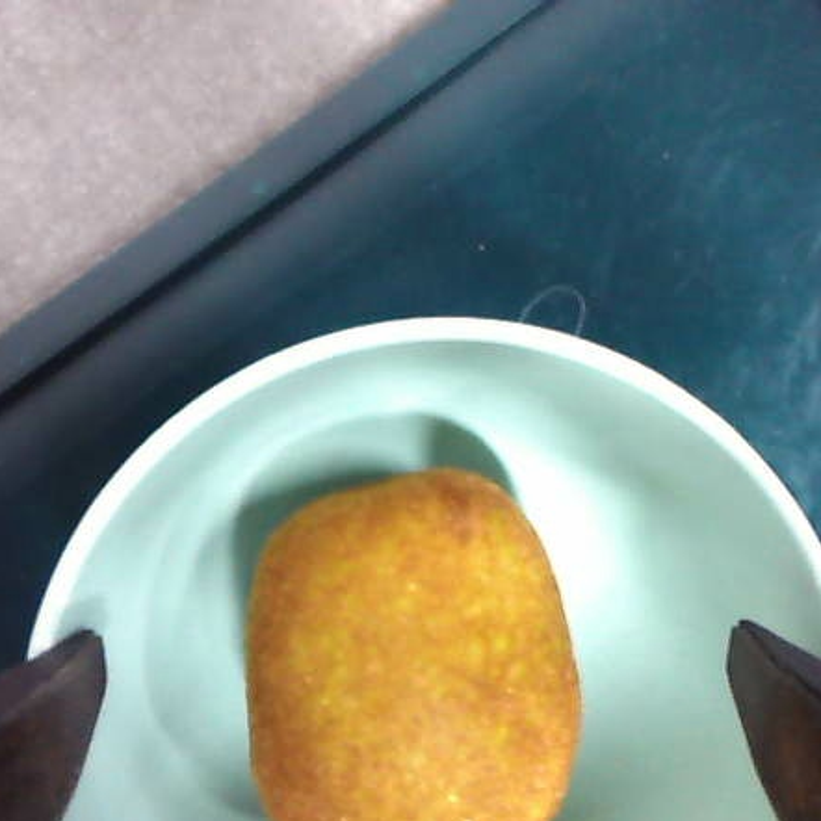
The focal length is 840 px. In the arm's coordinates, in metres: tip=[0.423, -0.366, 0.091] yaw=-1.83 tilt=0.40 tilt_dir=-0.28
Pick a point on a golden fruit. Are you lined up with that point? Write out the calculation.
Golden fruit: pixel (411, 678)
Where the gripper would land: (426, 639)
Offset right in the picture ≈ -0.003 m
Offset up in the picture ≈ -0.006 m
Picture right, in the arm's axes = (cos(yaw), sin(yaw)) = (cos(-1.83), sin(-1.83)) = (-0.256, -0.967)
Picture up, in the arm's axes = (-sin(yaw), cos(yaw)) = (0.967, -0.256)
Move = offset right × picture right + offset up × picture up = -0.003 × (-0.256, -0.967) + (-0.006) × (0.967, -0.256) = (-0.005, 0.004) m
Goal = tip + move = (0.423, -0.366) + (-0.005, 0.004) = (0.418, -0.362) m
Distance to move = √((-0.005)² + 0.004²) = 0.006 m
Lined up (within 0.02 m)? 0.006 < 0.02, so yes
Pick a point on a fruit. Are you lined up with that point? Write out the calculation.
Fruit: pixel (411, 638)
Where the gripper would land: (426, 639)
Offset right in the picture ≈ -0.002 m
Offset up in the picture ≈ 0.000 m
Picture right, in the arm's axes = (cos(yaw), sin(yaw)) = (cos(-1.83), sin(-1.83)) = (-0.256, -0.967)
Picture up, in the arm's axes = (-sin(yaw), cos(yaw)) = (0.967, -0.256)
Move = offset right × picture right + offset up × picture up = -0.002 × (-0.256, -0.967) + 0.000 × (0.967, -0.256) = (0.001, 0.002) m
Goal = tip + move = (0.423, -0.366) + (0.001, 0.002) = (0.424, -0.364) m
Distance to move = √(0.001² + 0.002²) = 0.002 m
Lined up (within 0.02 m)? 0.002 < 0.02, so yes
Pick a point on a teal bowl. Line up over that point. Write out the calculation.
Teal bowl: pixel (667, 504)
Where the gripper would land: (426, 639)
Offset right in the picture ≈ 0.046 m
Offset up in the picture ≈ 0.019 m
Picture right, in the arm's axes = (cos(yaw), sin(yaw)) = (cos(-1.83), sin(-1.83)) = (-0.256, -0.967)
Picture up, in the arm's axes = (-sin(yaw), cos(yaw)) = (0.967, -0.256)
Move = offset right × picture right + offset up × picture up = 0.046 × (-0.256, -0.967) + 0.019 × (0.967, -0.256) = (0.007, -0.049) m
Goal = tip + move = (0.423, -0.366) + (0.007, -0.049) = (0.430, -0.415) m
Distance to move = √(0.007² + (-0.049)²) = 0.049 m
Lined up before moving (within 0.02 m)? 0.049 ≥ 0.02, so no
